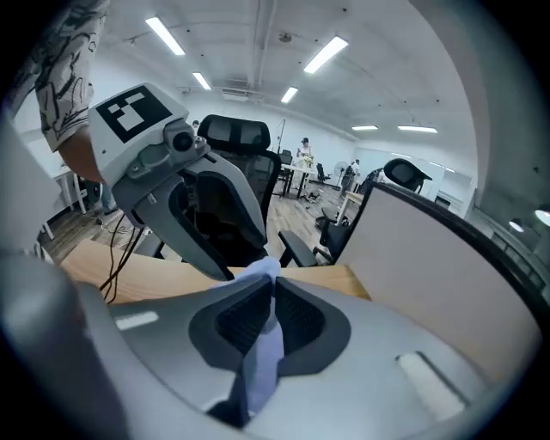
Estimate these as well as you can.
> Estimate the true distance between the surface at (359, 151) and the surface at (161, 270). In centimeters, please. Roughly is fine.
686cm
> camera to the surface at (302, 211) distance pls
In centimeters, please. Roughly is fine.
266cm
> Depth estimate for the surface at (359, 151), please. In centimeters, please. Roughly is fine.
491cm
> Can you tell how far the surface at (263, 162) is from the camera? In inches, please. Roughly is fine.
27in
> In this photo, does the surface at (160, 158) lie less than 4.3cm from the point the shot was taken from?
nope
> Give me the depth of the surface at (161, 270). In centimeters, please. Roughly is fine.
21cm
